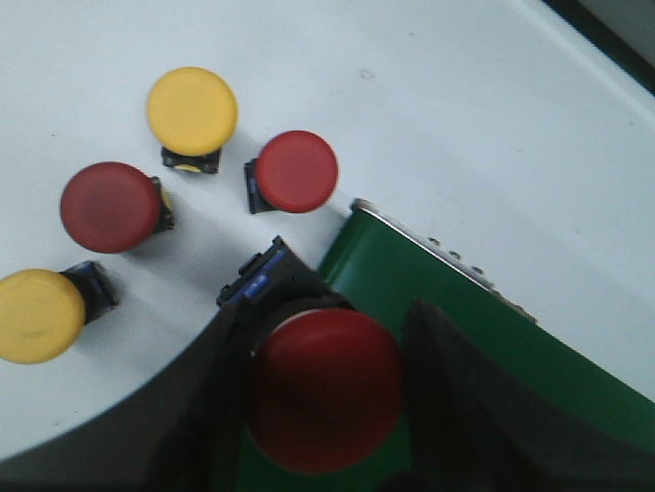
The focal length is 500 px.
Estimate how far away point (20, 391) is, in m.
0.265
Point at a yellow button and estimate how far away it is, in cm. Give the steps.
Pixel: (191, 103)
Edge pixels: (147, 112), (236, 112)
Span in pixels = 236 − 147 = 89 px
Real span ≈ 3.7 cm
Distance from the camera = focal length × real span ÷ span in pixels = 500 × 3.7 ÷ 89 = 20.8 cm
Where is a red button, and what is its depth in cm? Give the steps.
Pixel: (110, 207)
Edge pixels: (110, 162), (110, 252)
Span in pixels = 252 − 162 = 90 px
Real span ≈ 3.7 cm
Distance from the camera = focal length × real span ÷ span in pixels = 500 × 3.7 ÷ 90 = 20.6 cm
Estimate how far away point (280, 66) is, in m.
0.302
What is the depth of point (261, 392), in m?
0.114
